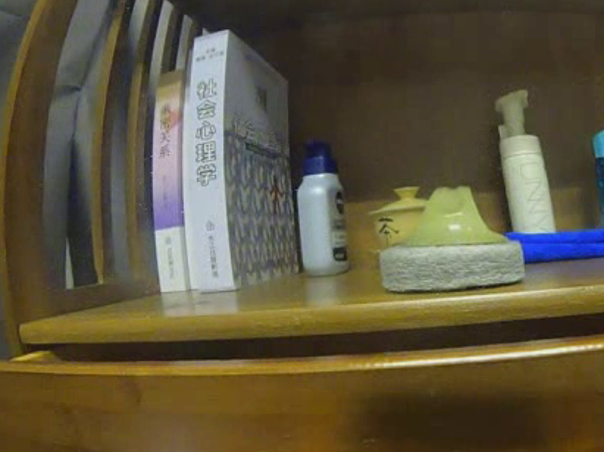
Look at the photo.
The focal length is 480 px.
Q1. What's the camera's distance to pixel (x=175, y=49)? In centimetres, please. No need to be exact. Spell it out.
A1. forty-eight centimetres

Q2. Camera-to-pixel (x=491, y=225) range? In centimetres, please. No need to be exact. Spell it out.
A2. fifty centimetres

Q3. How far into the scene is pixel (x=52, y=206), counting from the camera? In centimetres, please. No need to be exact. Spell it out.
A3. thirty-one centimetres

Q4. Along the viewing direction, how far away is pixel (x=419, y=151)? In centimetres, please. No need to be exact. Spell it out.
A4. fifty-three centimetres

